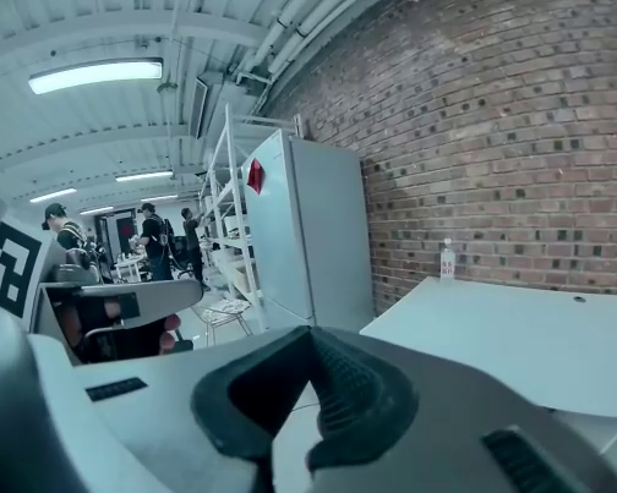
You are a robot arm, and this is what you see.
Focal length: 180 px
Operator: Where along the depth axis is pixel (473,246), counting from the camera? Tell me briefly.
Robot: 677mm.
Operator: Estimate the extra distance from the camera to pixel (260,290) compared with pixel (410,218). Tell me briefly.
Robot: 321mm more distance.
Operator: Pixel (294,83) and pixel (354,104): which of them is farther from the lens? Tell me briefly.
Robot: The more distant is pixel (294,83).
